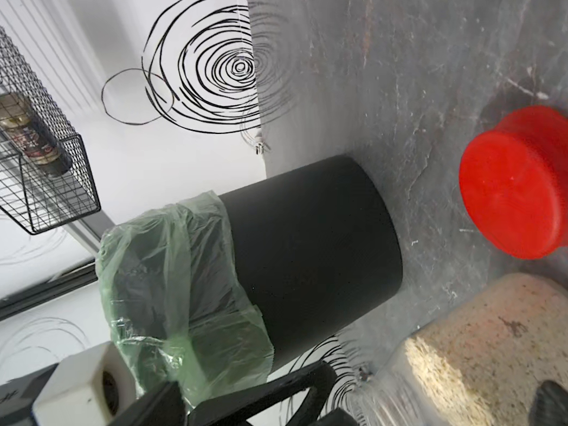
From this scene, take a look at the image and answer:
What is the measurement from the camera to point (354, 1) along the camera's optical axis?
0.287 meters

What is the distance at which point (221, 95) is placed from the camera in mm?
777

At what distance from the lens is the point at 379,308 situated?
19.62 inches

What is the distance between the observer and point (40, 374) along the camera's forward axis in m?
0.171

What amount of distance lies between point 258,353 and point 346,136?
0.731 ft

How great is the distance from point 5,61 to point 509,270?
2.155ft

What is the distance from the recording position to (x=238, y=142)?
908 mm

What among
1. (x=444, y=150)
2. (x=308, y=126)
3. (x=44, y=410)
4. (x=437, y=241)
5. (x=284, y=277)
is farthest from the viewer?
(x=308, y=126)

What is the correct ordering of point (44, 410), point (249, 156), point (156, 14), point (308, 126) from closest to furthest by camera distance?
point (44, 410), point (308, 126), point (156, 14), point (249, 156)

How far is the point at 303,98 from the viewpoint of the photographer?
0.494 meters

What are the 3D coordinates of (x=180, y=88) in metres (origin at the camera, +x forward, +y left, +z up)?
(0.734, 0.186, 0.222)

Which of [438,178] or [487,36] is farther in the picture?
[438,178]

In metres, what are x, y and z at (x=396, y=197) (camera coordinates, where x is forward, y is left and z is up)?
(0.334, -0.109, 0.014)

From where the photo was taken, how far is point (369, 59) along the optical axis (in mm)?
295

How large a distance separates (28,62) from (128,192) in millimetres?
345

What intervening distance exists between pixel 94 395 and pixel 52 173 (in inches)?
18.02

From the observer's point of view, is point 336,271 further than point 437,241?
Yes

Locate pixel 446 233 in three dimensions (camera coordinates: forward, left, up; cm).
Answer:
(27.5, -13.2, -1.6)

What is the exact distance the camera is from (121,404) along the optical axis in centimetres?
18.6

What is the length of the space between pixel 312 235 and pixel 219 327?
107mm

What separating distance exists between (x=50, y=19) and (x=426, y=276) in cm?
59.9

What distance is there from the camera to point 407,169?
29.7 centimetres
